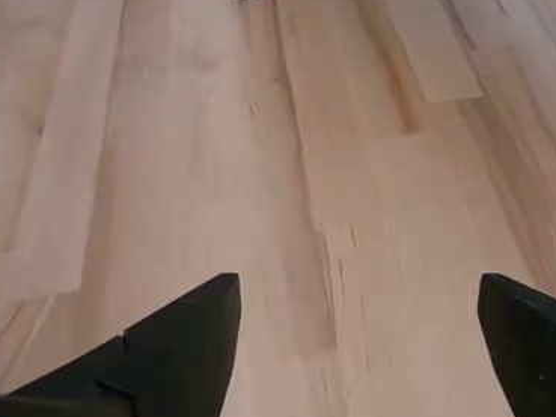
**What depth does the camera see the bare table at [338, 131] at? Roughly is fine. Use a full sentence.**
From where the picture was taken, the bare table at [338, 131] is about 33 cm away.

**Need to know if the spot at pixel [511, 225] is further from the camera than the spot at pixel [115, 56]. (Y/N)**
N.

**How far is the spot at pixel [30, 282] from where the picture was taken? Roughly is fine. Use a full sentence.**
The spot at pixel [30, 282] is at a depth of 30 cm.

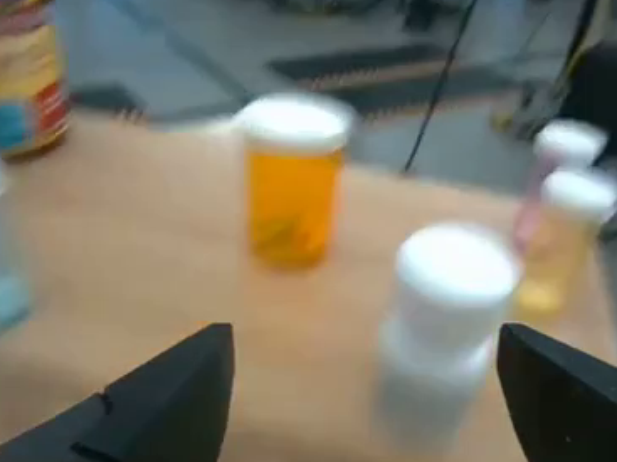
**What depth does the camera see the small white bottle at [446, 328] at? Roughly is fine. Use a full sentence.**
From where the picture was taken, the small white bottle at [446, 328] is about 15 cm away.

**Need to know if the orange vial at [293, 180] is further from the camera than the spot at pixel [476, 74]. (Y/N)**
N.

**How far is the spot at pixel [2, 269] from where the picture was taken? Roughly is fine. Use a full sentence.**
The spot at pixel [2, 269] is at a depth of 20 cm.

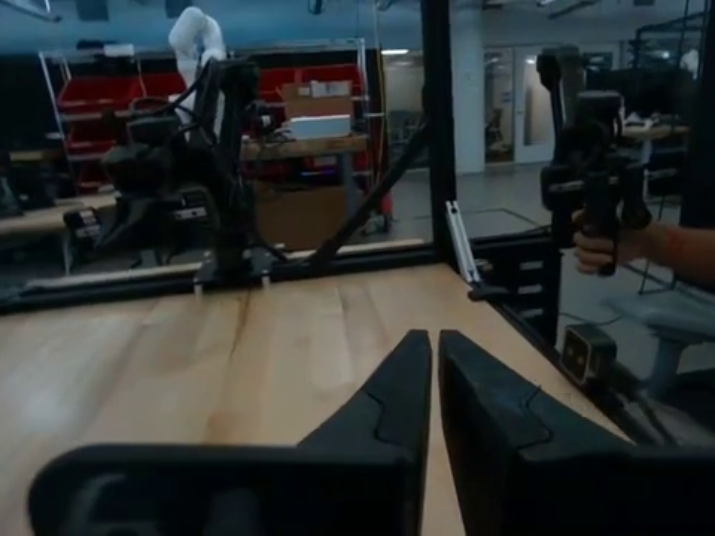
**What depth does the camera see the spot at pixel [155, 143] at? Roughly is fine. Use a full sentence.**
From where the picture was taken, the spot at pixel [155, 143] is about 61 cm away.

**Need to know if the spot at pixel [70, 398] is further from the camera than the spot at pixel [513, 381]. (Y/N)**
Y.

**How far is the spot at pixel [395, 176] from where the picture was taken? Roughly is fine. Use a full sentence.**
The spot at pixel [395, 176] is at a depth of 80 cm.

